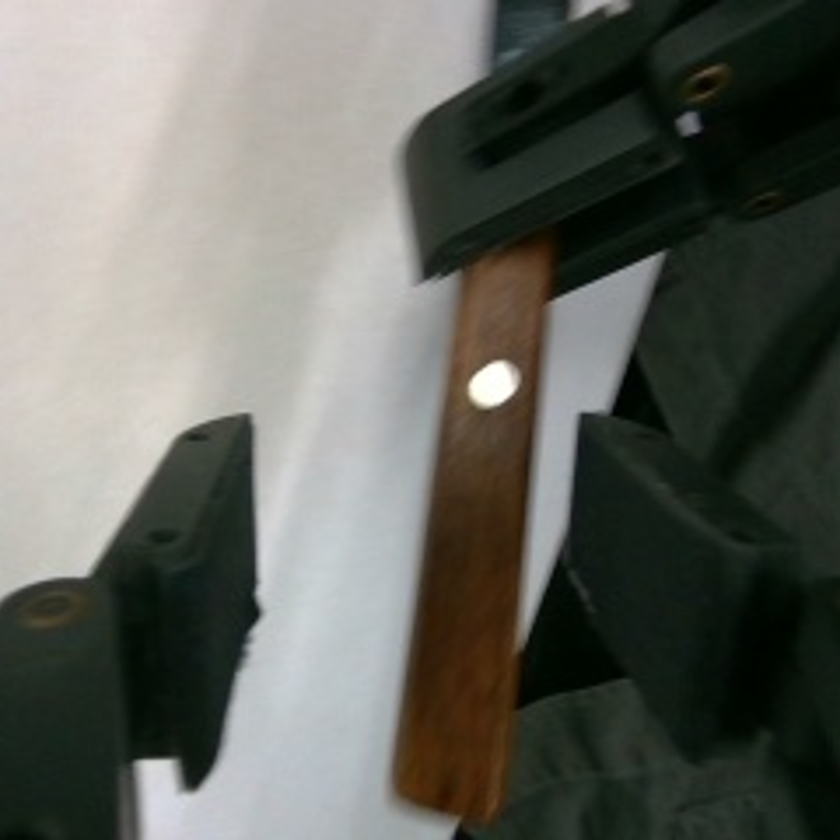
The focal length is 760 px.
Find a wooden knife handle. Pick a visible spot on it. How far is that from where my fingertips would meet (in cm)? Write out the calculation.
Where the fingertips would meet: at (417, 471), depth ~ 11.4 cm
Wooden knife handle: at (463, 638), depth ~ 10.6 cm
Forward = object depth - fingertip depth = 10.6 - 11.4 = -0.8 cm
Right of the fingertips ~ 0.6 cm
Down from the fingertips ~ 2.3 cm
Distance = sqrt(forward**2 + right**2 + down**2) = sqrt((-0.8)**2 + 0.6**2 + 2.3**2) = 2.5 cm
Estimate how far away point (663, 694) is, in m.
0.081
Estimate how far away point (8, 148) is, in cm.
16.3
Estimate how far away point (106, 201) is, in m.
0.167
